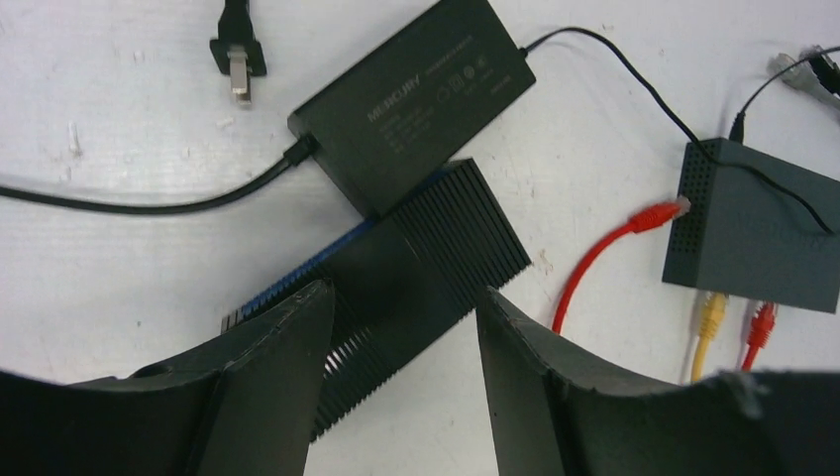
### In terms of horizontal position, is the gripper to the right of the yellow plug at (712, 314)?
no

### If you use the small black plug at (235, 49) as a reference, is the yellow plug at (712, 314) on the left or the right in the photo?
right

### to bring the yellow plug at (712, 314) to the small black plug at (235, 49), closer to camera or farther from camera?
closer

